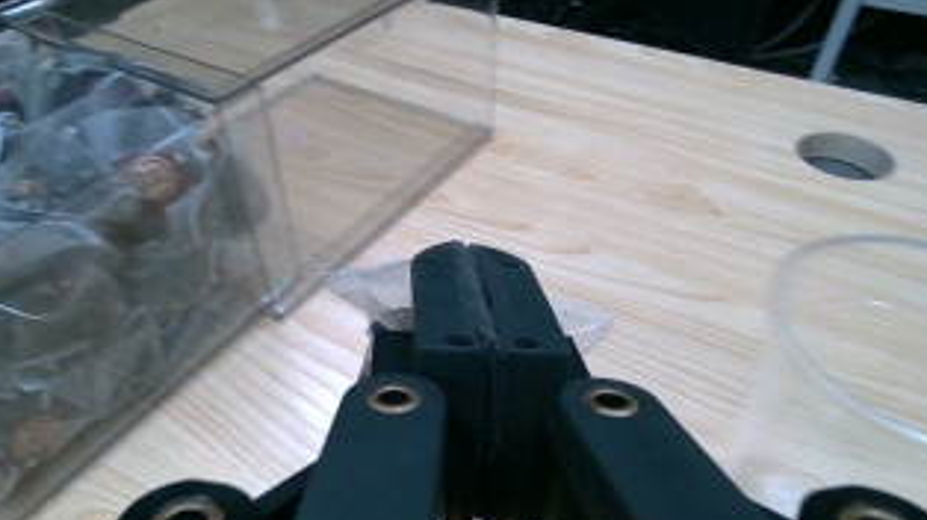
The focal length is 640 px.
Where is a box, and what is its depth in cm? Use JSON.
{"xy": [246, 96], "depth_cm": 22.3}
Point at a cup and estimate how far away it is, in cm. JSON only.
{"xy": [910, 335], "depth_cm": 17.2}
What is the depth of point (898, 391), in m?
0.179
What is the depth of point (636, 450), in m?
0.065
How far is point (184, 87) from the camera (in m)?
0.227
